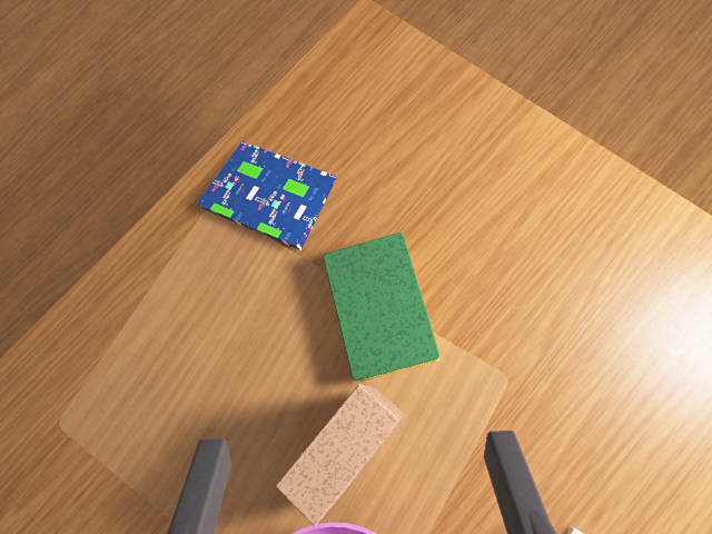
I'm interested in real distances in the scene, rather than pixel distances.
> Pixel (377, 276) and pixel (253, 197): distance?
about 156 mm
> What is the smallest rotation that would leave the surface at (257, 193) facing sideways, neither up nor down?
about 80°
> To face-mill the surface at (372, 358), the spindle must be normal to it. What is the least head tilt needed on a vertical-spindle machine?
about 0°
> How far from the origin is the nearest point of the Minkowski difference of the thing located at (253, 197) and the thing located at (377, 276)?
about 32 mm
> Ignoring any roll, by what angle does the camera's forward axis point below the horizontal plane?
about 72°
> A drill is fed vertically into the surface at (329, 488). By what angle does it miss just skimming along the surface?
about 90°
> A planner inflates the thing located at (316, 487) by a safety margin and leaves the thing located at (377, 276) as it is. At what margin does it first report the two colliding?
about 8 mm
